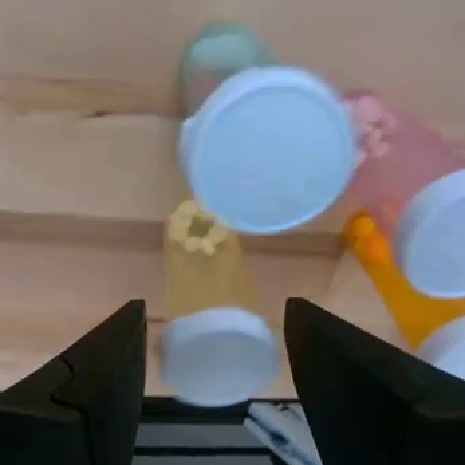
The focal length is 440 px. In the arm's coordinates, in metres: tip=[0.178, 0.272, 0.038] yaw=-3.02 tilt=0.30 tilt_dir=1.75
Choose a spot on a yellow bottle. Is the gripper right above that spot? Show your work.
Yellow bottle: at (203, 284)
Spot straight below the gripper: (223, 315)
Error right in the picture: about -0.006 m
Error up in the picture: about 0.010 m
Picture right, in the arm's axes = (cos(yaw), sin(yaw)) = (cos(-3.02), sin(-3.02)) = (-0.993, -0.121)
Picture up, in the arm's axes = (-sin(yaw), cos(yaw)) = (0.121, -0.993)
Move = error right * picture right + error up * picture up = -0.006 * (-0.993, -0.121) + 0.010 * (0.121, -0.993) = (0.007, -0.009) m
Goal = tip + move = (0.178, 0.272) + (0.007, -0.009) = (0.185, 0.263) m
Distance to move = sqrt(0.007^2 + (-0.009)^2) = 0.011 m
Lined up (within 0.02 m)? 0.011 < 0.02, so yes
